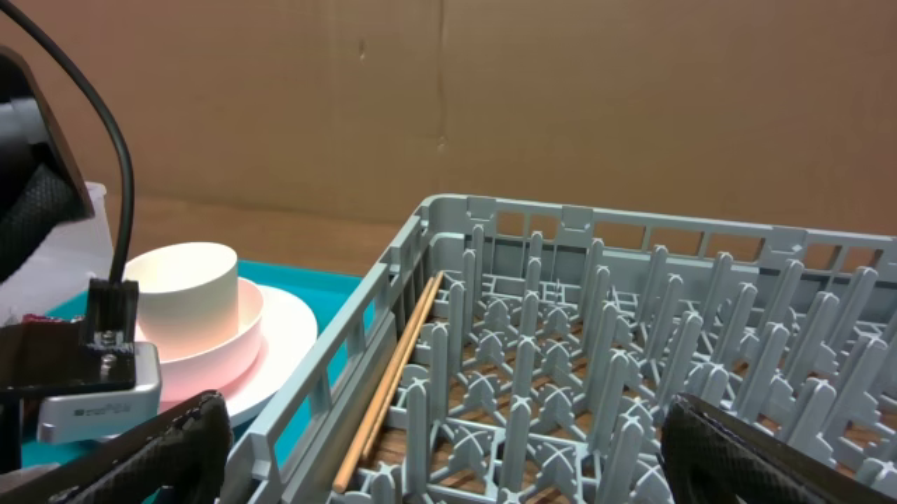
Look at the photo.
claw tip to the teal tray at x=323, y=289 distance (cm): 40.5
left or right the white cup at x=185, y=273: left
the thin wooden stick at x=409, y=335 horizontal side vs hand: left
